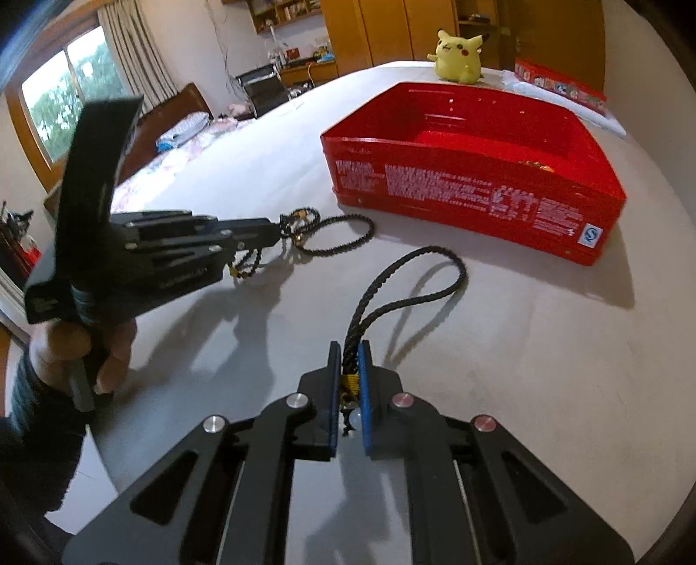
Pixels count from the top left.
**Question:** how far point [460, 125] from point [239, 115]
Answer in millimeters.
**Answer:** 2675

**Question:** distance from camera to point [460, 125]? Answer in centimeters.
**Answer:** 30.2

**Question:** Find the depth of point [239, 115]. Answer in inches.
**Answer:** 84.0

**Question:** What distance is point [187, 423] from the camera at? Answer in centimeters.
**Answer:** 13.7

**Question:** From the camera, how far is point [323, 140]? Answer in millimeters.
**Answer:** 194

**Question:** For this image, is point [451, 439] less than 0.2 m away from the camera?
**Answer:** yes

